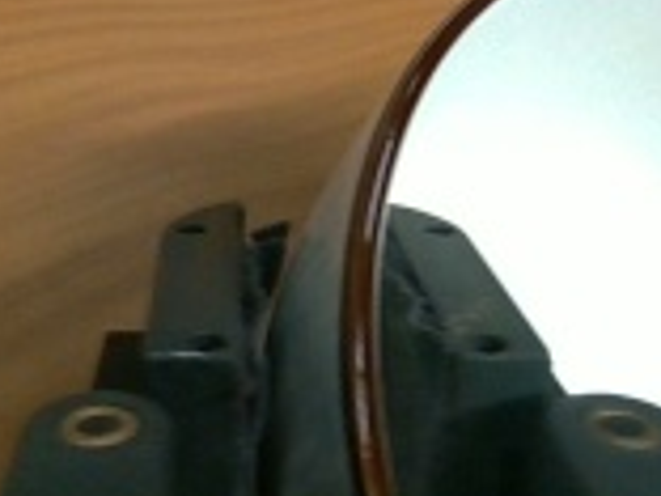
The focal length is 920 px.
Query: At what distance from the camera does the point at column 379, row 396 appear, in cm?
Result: 7.8
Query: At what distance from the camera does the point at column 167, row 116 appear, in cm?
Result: 14.5
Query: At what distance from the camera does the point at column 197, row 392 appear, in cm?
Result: 7.9
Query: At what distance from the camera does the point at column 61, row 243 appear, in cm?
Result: 12.9
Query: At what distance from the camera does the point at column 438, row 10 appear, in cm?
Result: 18.3
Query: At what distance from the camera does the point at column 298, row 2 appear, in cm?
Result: 16.8
